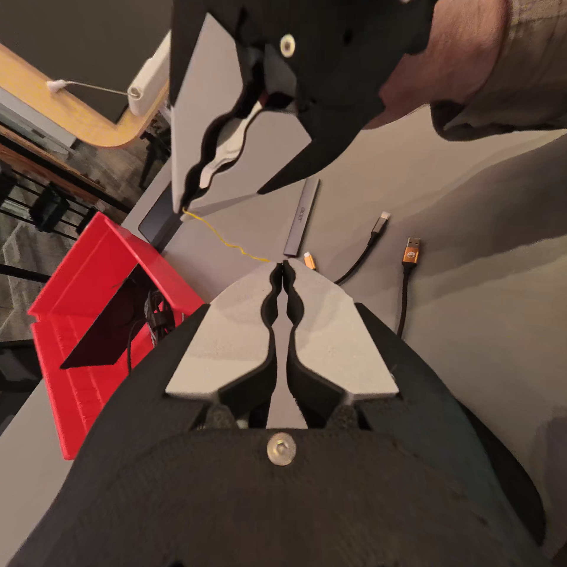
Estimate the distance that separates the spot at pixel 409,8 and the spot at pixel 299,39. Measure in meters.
~0.039 meters
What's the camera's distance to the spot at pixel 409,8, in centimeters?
Depth: 8.2 centimeters.
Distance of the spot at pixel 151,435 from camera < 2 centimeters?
No.
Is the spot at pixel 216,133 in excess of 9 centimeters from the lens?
Yes.
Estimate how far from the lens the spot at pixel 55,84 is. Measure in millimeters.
Close to 259 millimeters.
